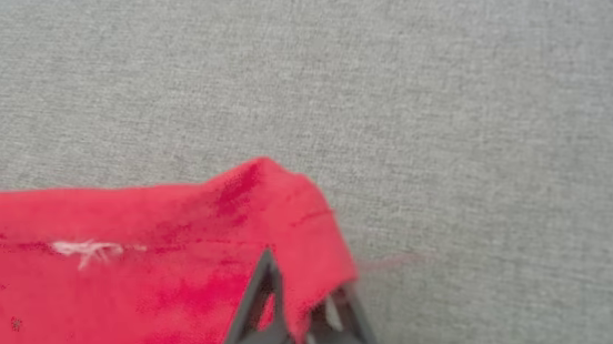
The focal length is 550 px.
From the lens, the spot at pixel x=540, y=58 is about 8.2 inches away.
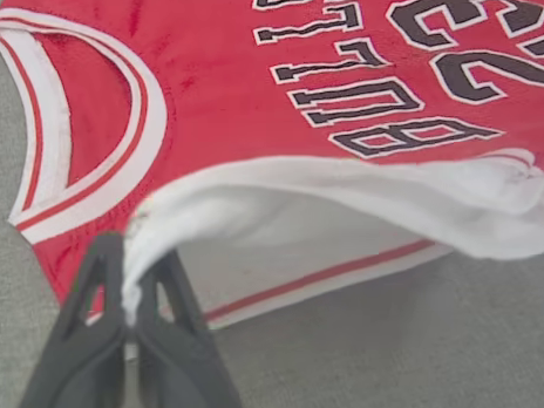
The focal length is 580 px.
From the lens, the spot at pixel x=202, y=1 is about 13.7 inches away.
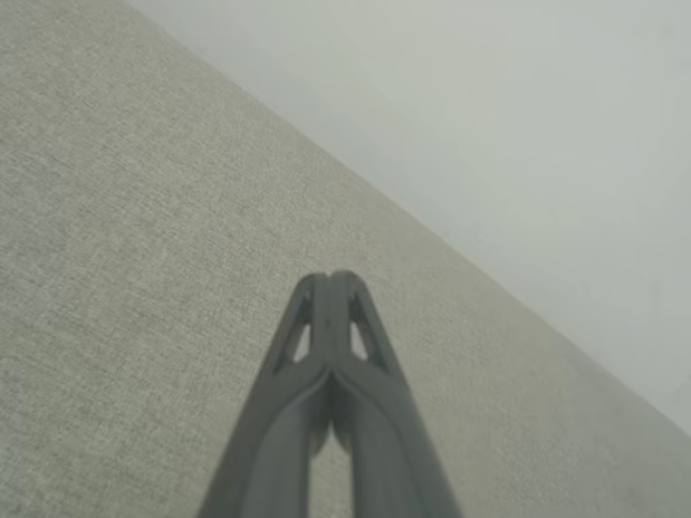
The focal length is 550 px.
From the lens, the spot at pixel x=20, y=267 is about 7.7 inches away.
